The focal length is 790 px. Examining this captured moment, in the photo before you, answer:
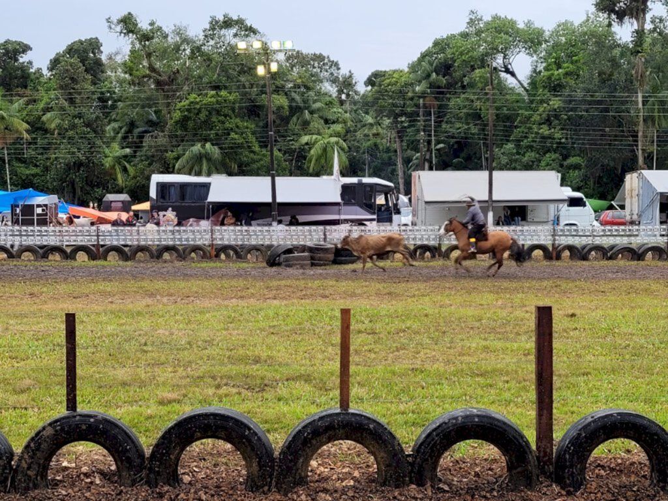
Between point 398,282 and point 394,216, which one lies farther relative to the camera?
point 394,216

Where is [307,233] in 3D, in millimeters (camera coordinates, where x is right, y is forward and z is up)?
(-969, 28922, 634)

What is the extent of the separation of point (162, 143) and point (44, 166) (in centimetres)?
1195

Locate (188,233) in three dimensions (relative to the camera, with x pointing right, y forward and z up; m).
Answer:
(-5.25, 28.50, 0.60)

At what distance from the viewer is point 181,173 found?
56031 millimetres

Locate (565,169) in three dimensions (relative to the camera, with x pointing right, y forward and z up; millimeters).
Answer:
(18822, 64188, 6557)

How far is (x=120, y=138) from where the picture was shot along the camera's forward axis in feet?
212

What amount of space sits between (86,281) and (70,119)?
47.0 meters

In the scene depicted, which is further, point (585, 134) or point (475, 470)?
point (585, 134)

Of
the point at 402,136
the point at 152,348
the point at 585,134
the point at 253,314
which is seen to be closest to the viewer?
the point at 152,348

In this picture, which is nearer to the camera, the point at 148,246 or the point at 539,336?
the point at 539,336

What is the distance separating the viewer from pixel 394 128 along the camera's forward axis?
254ft

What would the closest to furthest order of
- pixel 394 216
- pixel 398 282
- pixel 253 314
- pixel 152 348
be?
pixel 152 348
pixel 253 314
pixel 398 282
pixel 394 216

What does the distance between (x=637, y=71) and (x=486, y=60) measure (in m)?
22.9

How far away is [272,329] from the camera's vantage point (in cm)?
1204

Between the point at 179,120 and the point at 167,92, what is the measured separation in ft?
29.8

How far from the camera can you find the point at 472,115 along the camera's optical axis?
234ft

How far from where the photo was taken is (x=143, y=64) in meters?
64.1

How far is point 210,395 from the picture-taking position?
802 cm

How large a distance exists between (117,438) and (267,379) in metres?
3.18

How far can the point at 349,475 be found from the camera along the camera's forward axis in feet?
19.1

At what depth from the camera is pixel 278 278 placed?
67.2 feet

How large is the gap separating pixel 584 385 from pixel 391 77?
2806 inches
